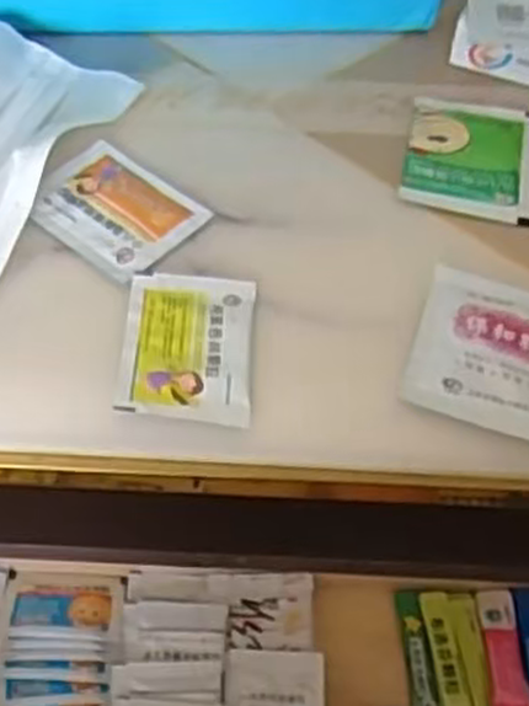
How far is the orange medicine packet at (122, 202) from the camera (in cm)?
40.4
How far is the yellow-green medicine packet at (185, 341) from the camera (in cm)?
35.8
